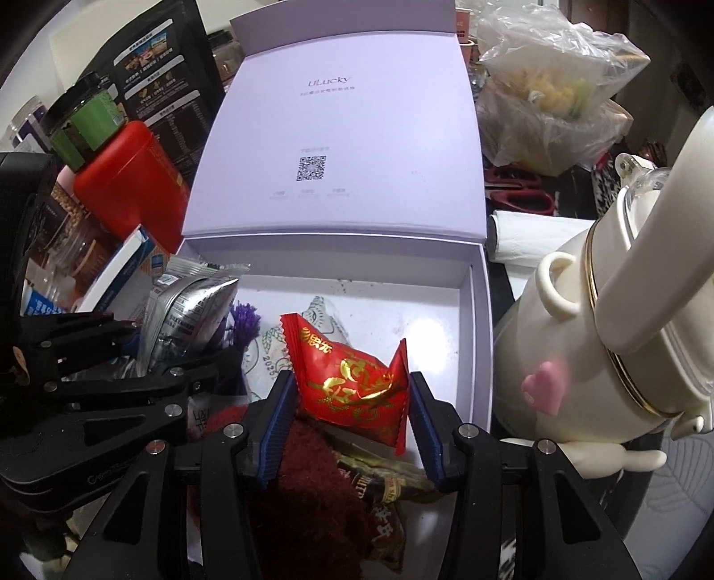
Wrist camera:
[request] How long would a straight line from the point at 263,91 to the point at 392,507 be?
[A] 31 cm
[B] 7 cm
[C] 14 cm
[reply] [A] 31 cm
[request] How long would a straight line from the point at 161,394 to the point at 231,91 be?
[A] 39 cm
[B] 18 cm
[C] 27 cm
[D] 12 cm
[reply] [C] 27 cm
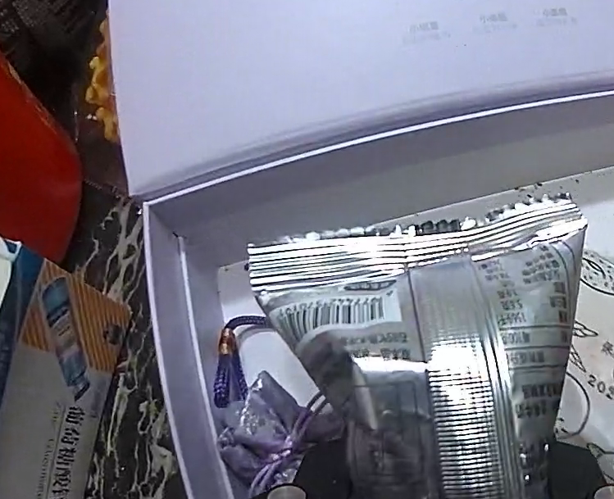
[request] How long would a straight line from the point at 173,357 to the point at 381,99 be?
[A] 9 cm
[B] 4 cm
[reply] [A] 9 cm
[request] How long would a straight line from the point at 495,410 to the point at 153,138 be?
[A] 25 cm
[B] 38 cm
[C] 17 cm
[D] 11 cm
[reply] [D] 11 cm
